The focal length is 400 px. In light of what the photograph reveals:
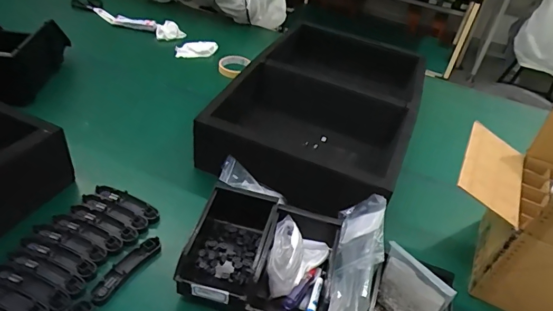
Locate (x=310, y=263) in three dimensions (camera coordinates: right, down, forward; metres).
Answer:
(0.053, 0.167, 0.619)

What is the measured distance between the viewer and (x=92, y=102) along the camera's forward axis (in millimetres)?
863

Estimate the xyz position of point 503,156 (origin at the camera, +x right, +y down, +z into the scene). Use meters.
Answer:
(0.358, 0.002, 0.628)

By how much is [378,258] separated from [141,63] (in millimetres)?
824

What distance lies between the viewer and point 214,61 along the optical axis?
1.135 meters

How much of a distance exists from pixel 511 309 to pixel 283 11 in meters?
1.352

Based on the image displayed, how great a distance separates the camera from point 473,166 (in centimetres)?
57.5

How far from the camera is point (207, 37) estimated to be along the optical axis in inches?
48.59

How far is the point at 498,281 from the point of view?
581mm

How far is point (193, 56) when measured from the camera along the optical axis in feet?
3.680

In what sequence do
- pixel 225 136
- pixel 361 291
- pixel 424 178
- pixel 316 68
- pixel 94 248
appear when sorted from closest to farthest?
pixel 361 291, pixel 94 248, pixel 225 136, pixel 424 178, pixel 316 68

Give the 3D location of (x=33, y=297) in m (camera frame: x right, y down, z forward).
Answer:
(-0.331, 0.194, 0.544)

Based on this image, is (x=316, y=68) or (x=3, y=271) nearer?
(x=3, y=271)

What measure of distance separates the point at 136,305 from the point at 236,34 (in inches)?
37.70

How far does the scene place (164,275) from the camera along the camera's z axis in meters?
0.641

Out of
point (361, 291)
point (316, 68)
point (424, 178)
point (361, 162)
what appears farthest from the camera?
point (316, 68)

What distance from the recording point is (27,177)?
634mm

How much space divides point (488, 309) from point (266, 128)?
1.638 feet

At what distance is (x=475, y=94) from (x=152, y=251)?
3.676ft

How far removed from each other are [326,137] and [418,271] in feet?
1.334

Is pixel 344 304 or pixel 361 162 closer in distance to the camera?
pixel 344 304

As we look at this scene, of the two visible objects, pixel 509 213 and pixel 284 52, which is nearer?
pixel 509 213

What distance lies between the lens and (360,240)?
1.952 ft
